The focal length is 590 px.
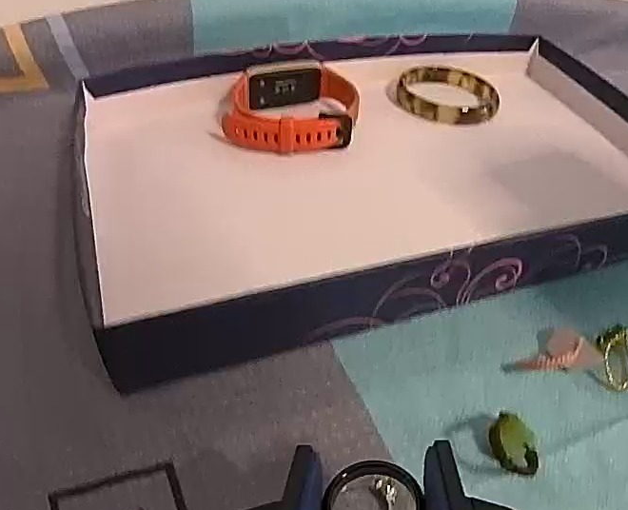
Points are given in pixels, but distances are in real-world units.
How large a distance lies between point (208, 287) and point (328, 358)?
0.054 metres

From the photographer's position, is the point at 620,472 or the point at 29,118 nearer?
the point at 620,472

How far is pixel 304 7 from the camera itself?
37.7 cm

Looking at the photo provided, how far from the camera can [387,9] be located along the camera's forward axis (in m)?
0.396

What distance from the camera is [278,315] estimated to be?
17.9 centimetres

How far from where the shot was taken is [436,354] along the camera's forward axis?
0.641 ft

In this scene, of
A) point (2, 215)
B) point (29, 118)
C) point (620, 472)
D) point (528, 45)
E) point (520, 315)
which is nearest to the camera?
point (620, 472)

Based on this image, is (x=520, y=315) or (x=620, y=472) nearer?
(x=620, y=472)

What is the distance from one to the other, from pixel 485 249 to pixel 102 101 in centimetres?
21.6

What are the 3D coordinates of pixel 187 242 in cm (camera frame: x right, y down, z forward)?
(-5.1, -0.6, 23.2)

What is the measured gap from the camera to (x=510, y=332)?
0.668 feet

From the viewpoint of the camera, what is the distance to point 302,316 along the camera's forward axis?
0.184 metres

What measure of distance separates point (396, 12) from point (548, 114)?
139 millimetres

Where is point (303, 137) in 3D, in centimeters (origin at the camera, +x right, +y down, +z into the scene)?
(-0.6, -5.6, 27.5)

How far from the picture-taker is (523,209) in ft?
0.848

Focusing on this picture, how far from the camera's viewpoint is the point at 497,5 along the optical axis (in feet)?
1.378

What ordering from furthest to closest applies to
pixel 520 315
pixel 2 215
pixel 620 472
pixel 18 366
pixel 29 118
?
pixel 29 118 > pixel 2 215 > pixel 520 315 > pixel 18 366 > pixel 620 472

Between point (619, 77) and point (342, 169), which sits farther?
point (619, 77)

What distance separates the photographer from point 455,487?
3.79 inches

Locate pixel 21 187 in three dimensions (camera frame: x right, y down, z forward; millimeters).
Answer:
(-144, -35, 262)

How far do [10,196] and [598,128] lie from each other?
1.091 ft

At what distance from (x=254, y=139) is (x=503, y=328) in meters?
0.147

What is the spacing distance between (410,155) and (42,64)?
241 millimetres
